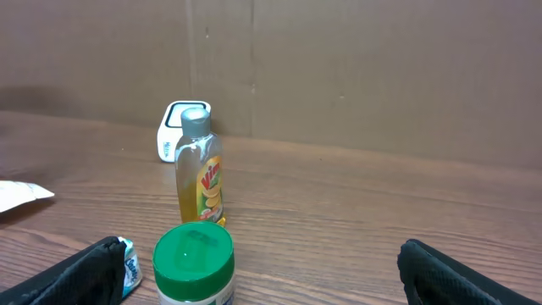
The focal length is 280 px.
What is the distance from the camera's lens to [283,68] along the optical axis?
0.583 metres

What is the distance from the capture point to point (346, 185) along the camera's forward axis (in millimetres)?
477

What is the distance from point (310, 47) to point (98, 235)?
0.484 metres

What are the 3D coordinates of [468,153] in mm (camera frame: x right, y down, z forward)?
(422, 6, 573)

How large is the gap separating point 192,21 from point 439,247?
602 millimetres

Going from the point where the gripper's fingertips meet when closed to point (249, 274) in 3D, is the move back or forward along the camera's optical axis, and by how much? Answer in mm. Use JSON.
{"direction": "forward", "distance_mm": 208}

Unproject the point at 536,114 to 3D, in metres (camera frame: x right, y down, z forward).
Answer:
(0.510, -0.069, 0.518)

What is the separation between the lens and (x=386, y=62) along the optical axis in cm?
53.7

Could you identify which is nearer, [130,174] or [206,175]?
[206,175]

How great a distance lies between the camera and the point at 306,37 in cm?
54.9

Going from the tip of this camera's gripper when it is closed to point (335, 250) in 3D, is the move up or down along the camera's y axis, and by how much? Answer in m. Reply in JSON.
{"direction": "down", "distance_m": 0.088}

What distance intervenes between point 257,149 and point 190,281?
41.5 centimetres

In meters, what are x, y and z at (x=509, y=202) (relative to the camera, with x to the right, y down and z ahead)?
(0.400, 0.085, 0.451)

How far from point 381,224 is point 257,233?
0.579ft

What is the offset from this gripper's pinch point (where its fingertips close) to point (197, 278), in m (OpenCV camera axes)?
(-0.052, 0.059, 0.106)

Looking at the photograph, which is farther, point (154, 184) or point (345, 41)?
point (345, 41)

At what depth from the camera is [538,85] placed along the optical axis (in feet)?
1.639

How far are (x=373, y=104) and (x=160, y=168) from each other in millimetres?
447

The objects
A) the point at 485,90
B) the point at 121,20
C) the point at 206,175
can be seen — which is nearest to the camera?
the point at 206,175

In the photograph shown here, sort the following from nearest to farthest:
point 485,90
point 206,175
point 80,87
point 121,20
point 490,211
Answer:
point 206,175
point 490,211
point 485,90
point 121,20
point 80,87

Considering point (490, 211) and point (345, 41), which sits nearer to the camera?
point (490, 211)

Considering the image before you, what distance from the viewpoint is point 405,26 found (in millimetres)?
506

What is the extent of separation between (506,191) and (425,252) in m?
0.549

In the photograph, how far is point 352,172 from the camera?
52.3cm

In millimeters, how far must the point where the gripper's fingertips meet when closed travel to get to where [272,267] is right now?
239

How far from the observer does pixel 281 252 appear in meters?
0.333

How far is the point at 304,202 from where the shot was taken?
428 mm
